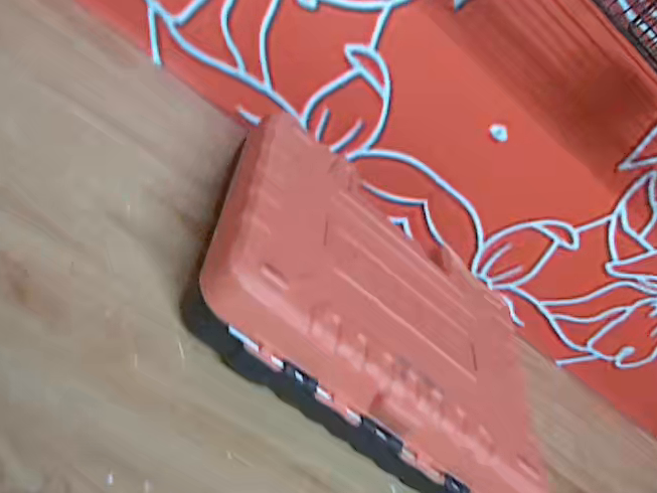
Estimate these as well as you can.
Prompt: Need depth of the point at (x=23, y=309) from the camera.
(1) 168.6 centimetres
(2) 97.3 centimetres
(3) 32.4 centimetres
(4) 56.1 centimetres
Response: 3

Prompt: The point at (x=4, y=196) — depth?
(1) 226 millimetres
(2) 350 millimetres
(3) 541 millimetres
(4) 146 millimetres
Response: 2

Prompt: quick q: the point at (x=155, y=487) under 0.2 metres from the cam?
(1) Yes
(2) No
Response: 2

